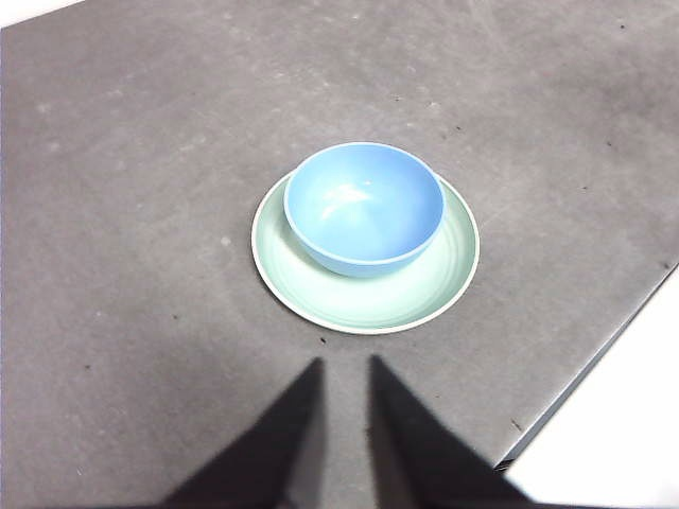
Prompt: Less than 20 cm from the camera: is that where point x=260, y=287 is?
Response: No.

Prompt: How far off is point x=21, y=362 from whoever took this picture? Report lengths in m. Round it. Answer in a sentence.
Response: The camera sees point x=21, y=362 at a depth of 0.37 m.

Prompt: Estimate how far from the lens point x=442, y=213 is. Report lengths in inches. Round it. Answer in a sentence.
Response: The camera sees point x=442, y=213 at a depth of 16 in.

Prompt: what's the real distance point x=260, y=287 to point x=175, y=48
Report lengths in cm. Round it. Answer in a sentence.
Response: A string stretched from point x=260, y=287 to point x=175, y=48 would measure 38 cm.

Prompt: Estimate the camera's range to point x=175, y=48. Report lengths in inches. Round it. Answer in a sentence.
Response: From where the picture was taken, point x=175, y=48 is about 24 in away.

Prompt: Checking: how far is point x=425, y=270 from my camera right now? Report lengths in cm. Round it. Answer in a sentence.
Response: The distance between the lens and point x=425, y=270 is 43 cm.

